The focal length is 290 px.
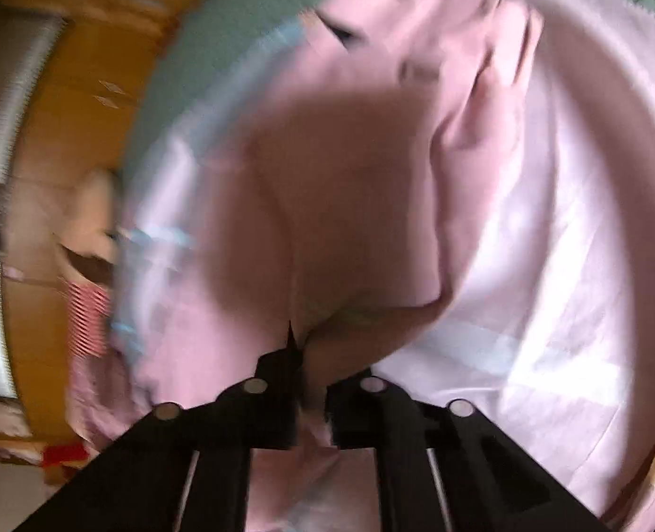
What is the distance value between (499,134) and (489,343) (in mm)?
81

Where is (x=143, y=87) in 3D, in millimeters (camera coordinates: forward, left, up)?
(844, 750, 732)

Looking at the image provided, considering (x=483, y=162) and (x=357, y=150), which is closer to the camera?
(x=483, y=162)

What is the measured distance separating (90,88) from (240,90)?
43.48 inches

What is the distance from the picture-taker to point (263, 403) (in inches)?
2.92

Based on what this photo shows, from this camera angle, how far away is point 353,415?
2.84 inches

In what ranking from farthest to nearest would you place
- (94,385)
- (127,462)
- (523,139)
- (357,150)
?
(94,385), (357,150), (523,139), (127,462)

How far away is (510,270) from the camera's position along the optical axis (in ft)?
0.305

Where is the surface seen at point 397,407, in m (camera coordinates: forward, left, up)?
(0.069, -0.019, -0.037)

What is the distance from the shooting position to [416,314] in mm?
110

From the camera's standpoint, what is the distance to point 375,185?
0.391ft

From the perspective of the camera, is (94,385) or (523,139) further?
(94,385)

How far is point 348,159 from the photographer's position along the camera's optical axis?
0.129 metres

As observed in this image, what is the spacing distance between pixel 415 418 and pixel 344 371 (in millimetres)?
36

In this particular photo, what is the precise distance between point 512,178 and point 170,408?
139 mm

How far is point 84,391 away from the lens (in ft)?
1.527

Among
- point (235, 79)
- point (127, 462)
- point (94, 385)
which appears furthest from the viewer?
point (94, 385)

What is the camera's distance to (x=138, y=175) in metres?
0.488

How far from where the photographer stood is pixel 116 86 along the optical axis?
765 millimetres

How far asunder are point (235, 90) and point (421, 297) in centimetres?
25.1

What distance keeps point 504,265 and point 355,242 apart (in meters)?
0.062

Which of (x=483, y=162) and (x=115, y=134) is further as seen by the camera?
(x=115, y=134)

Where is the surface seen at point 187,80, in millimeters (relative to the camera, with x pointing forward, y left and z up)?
(383, 239, 318)
